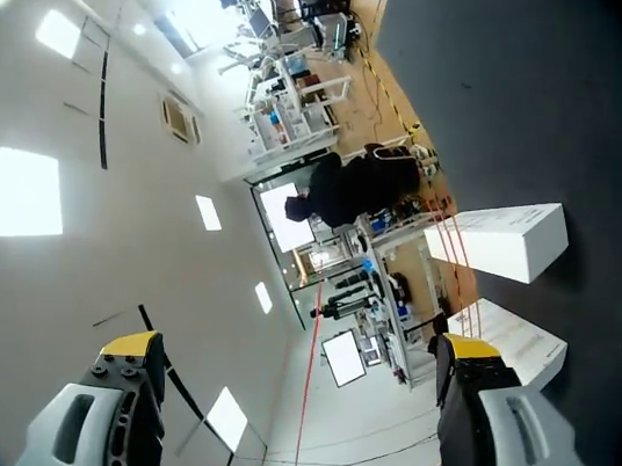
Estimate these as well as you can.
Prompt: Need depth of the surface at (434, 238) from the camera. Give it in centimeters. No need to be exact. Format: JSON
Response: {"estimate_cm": 43}

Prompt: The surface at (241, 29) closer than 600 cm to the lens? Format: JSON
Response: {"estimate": true}

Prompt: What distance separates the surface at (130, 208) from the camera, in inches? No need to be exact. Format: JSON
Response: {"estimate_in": 73}

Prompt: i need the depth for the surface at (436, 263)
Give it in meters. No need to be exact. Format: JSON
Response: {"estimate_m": 2.40}

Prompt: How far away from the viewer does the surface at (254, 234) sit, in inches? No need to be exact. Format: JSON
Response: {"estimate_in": 235}

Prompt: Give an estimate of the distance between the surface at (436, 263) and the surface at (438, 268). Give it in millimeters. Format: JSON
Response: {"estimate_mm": 55}

